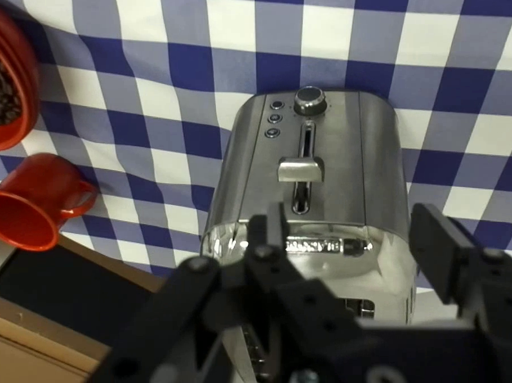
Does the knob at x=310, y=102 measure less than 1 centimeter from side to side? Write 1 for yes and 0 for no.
0

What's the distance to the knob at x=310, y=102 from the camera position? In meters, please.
0.317 meters

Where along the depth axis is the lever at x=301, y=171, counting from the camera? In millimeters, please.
257 millimeters

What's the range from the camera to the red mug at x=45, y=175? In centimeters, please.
46.0 centimeters

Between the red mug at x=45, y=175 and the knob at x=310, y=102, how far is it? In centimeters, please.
32.0 centimeters

